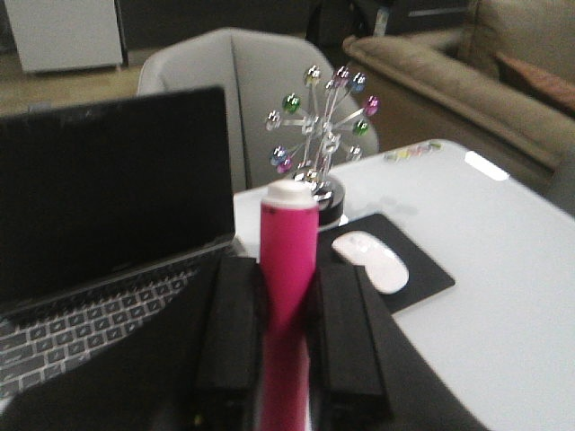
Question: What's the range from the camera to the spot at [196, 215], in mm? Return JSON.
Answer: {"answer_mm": 572}

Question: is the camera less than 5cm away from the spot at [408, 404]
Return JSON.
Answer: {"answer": false}

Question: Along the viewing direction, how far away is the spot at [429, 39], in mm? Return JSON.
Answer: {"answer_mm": 1649}

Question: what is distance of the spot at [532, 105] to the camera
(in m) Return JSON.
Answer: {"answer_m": 1.171}

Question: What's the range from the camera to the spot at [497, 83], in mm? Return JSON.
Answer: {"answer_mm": 1264}

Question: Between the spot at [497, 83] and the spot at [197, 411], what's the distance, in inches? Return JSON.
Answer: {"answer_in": 54.4}

